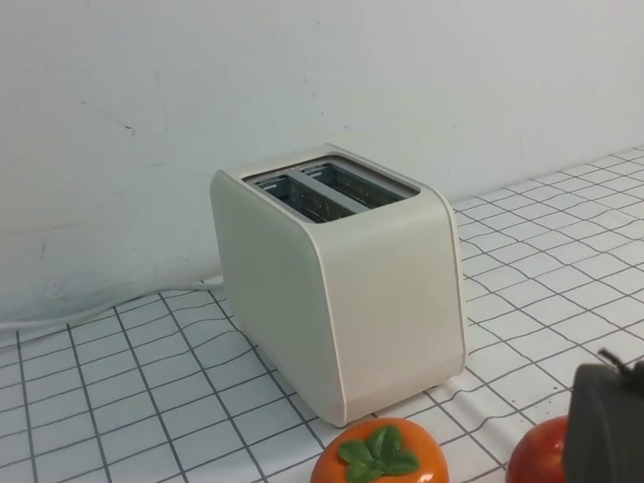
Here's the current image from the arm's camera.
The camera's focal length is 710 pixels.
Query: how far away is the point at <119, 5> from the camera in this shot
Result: 67.6 centimetres
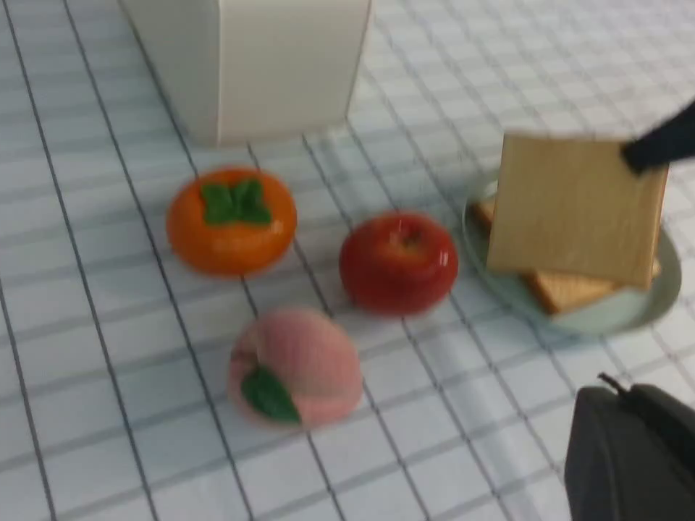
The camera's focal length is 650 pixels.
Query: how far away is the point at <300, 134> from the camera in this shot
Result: 50.1 centimetres
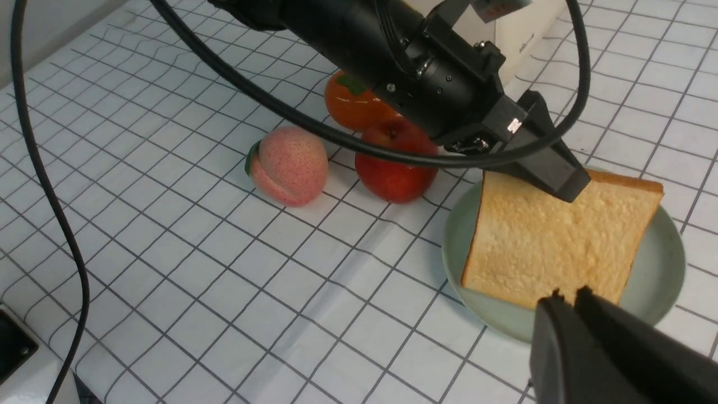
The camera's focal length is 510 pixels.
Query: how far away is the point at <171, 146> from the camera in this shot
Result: 62.7 centimetres
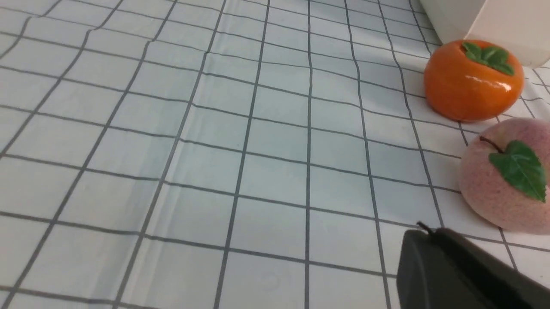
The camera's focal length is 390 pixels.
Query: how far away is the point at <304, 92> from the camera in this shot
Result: 35.6 centimetres
